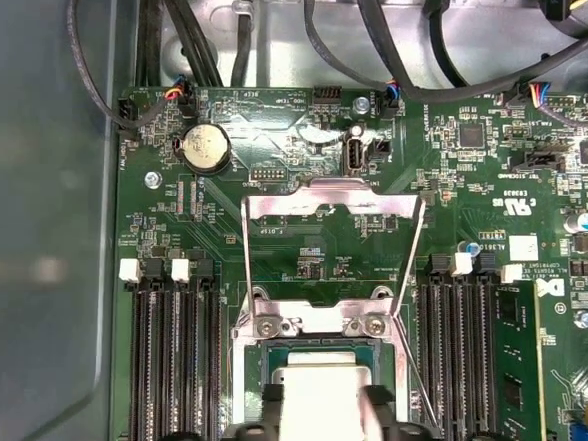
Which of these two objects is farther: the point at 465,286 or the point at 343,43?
the point at 343,43

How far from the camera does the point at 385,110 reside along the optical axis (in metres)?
0.177

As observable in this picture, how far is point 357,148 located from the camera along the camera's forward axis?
0.170 m

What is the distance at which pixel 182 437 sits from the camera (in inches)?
3.85

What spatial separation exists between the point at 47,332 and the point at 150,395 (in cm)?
5.6

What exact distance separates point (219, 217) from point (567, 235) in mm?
161

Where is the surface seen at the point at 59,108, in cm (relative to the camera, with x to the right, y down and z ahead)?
(-8.2, -3.9, 13.8)

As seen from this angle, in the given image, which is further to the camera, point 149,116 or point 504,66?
point 504,66

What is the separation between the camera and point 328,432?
6.29 inches

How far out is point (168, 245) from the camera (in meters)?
0.175

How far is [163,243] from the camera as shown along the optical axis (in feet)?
0.575

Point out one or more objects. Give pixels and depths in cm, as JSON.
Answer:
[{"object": "cpu cover", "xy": [332, 199], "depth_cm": 13.0}]

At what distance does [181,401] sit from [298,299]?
0.066 metres

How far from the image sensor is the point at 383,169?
0.183 metres

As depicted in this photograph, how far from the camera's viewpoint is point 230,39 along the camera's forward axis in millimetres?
207

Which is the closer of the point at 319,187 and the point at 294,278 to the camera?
the point at 319,187

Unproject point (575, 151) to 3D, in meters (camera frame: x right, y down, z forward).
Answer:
(0.134, -0.033, 0.187)

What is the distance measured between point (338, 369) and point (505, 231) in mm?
99
